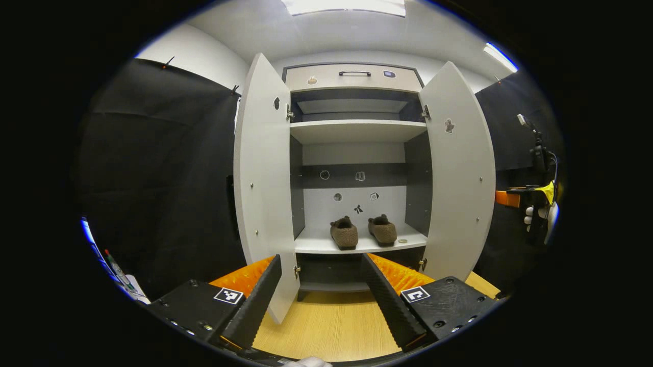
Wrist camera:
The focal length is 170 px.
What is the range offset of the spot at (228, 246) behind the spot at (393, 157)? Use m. Just about 0.236 m.
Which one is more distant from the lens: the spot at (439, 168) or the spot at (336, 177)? The spot at (336, 177) is further.
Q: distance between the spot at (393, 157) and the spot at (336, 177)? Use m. About 0.285 m apart.
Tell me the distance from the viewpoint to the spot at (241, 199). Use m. It's 0.237 m away.
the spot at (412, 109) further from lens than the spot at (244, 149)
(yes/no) yes
